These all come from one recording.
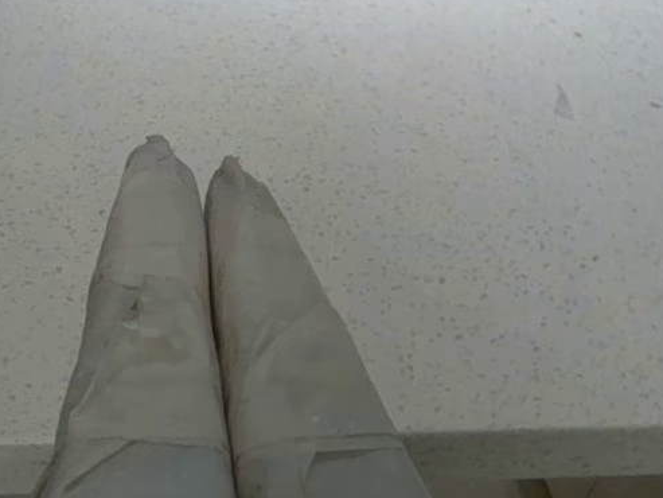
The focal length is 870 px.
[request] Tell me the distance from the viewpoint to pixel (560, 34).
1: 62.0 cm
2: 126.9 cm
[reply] 1
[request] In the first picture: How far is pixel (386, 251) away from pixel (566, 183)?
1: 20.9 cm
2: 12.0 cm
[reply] 2
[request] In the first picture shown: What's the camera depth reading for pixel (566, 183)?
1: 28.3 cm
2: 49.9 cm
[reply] 2
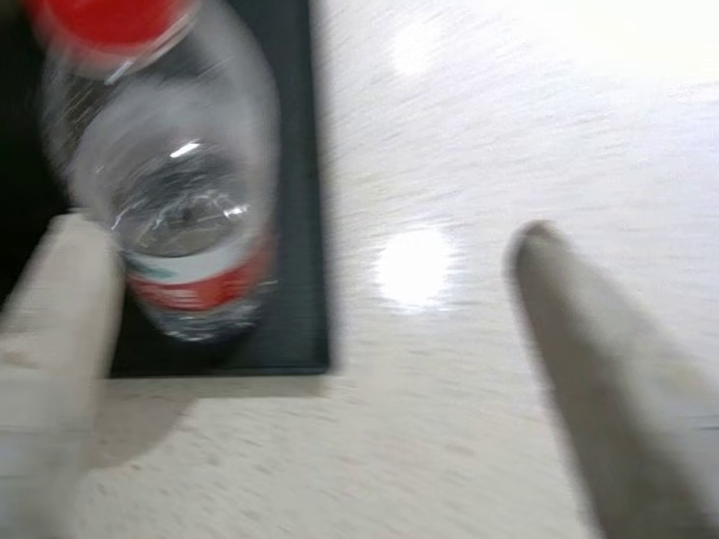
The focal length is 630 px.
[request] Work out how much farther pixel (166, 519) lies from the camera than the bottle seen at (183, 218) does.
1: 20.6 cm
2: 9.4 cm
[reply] 2
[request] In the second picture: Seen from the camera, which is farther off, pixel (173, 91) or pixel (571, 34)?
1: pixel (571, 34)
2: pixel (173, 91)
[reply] 1
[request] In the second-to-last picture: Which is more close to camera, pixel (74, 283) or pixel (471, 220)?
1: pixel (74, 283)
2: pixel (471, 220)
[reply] 1
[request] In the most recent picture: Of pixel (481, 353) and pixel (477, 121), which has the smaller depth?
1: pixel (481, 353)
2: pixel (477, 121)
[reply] 1
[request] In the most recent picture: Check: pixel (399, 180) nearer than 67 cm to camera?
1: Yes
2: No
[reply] 1
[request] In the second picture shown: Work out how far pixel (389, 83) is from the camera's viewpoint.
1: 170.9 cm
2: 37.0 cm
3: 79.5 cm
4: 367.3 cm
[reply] 2
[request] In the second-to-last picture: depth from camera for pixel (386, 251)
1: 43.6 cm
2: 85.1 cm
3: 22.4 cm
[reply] 1
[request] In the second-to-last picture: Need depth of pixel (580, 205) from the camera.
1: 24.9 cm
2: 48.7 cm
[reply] 2
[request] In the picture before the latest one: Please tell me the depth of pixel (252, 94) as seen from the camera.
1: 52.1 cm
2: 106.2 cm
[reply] 1
